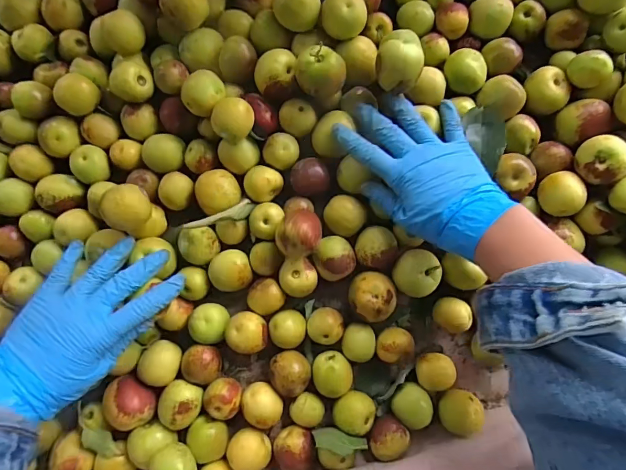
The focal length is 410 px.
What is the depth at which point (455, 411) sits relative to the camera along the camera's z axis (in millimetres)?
358

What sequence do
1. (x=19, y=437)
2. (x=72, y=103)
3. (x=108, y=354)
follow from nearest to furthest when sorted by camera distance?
(x=19, y=437)
(x=108, y=354)
(x=72, y=103)

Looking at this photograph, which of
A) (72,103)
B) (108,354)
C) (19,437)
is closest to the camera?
(19,437)

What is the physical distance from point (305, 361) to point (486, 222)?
0.198 meters

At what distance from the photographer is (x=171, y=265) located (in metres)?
0.364

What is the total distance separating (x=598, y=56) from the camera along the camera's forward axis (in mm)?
346

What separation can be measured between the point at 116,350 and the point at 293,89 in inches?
10.54

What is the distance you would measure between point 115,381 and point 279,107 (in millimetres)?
287

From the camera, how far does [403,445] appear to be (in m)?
0.354

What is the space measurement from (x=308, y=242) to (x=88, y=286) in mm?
179

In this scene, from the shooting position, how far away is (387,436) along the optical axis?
1.157 feet

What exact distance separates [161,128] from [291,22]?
15.4 centimetres

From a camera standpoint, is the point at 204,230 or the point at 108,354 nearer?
the point at 108,354

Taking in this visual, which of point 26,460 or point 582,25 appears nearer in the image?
point 26,460

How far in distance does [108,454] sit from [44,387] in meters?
0.109

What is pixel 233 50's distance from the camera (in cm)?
36.6

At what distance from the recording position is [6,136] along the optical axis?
37.2cm

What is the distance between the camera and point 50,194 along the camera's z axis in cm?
36.6

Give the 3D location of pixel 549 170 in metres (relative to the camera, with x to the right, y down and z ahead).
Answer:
(0.215, -0.059, 0.370)

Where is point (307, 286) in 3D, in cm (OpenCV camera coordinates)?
(-0.5, 4.6, 36.5)

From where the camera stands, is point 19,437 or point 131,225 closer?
point 19,437

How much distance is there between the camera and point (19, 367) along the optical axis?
0.289 meters

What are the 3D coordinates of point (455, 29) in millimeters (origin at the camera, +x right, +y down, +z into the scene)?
(134, -194, 382)
